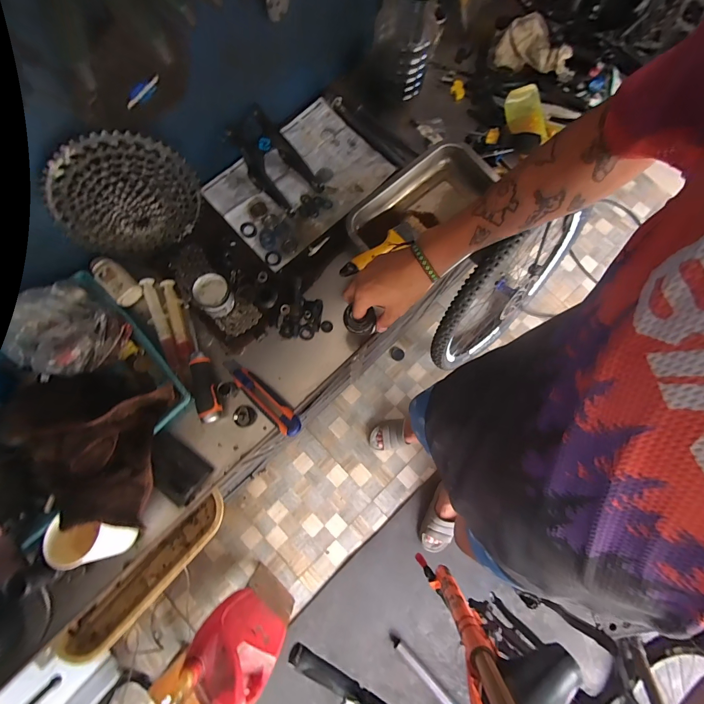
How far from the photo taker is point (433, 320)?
149.1cm

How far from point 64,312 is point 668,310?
0.70 m

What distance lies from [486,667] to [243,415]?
647mm

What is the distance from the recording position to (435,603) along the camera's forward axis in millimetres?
1342

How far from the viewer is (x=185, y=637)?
1.27 metres

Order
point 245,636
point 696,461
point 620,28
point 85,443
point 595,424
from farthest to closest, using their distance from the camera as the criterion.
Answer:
point 245,636 > point 620,28 > point 85,443 > point 595,424 > point 696,461

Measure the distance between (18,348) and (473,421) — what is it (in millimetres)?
637

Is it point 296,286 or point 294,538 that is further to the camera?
point 294,538

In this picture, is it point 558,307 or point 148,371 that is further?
point 558,307

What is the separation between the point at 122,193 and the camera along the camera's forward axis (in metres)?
0.45

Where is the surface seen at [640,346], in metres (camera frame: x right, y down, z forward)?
(0.165, -0.003, 0.191)

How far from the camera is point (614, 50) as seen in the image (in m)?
0.64

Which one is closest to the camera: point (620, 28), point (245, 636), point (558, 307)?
point (620, 28)

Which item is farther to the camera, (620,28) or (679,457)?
(620,28)

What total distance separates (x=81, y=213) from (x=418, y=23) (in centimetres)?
63.1

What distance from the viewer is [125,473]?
1.548ft

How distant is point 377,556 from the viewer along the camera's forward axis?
140.3cm

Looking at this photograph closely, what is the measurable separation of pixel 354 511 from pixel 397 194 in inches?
47.96

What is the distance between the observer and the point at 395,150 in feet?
2.10

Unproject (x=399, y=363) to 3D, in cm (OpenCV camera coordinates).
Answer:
(21.1, 5.1, 148.4)

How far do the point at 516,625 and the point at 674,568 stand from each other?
44.22 inches

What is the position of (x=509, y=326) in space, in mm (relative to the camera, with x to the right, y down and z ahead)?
(722, -116, 1524)

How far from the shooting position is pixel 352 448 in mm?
1408
